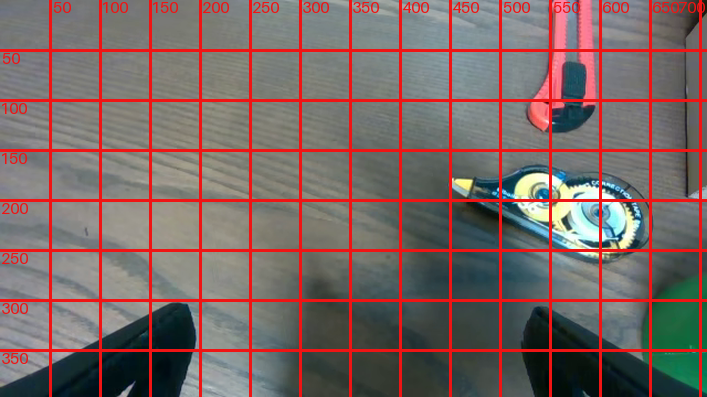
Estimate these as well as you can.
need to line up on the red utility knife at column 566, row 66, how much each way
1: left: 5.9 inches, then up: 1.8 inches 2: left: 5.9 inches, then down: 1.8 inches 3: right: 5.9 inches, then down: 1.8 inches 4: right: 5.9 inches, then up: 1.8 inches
4
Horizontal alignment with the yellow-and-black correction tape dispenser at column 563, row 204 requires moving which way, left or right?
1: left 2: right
2
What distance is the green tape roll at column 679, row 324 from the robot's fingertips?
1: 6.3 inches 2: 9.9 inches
1
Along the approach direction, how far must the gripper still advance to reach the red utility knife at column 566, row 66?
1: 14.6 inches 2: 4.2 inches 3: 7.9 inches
3
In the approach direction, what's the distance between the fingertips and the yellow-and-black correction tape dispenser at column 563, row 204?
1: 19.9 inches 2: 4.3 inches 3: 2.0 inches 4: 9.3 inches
2
